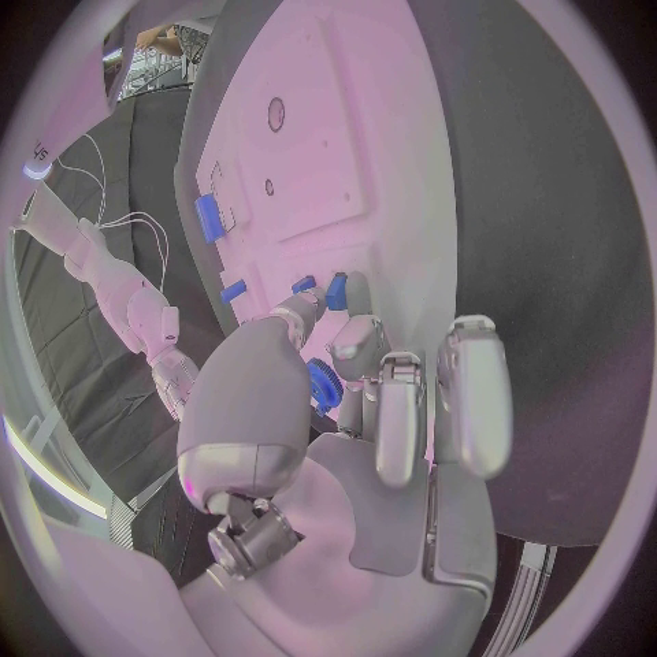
* **extra camera distance the spot at <362, 234> compared to the board seen at <383, 152>:** 33 mm
* **depth to the small blue peg seen at <336, 292>:** 122 mm
* **nearer the camera, the spot at <320, 238> or the spot at <330, 130>:** the spot at <330, 130>
* **the spot at <300, 147> depth (from camera):** 104 mm
* **closer to camera (the spot at <242, 296> vs the spot at <381, 170>):** the spot at <381, 170>
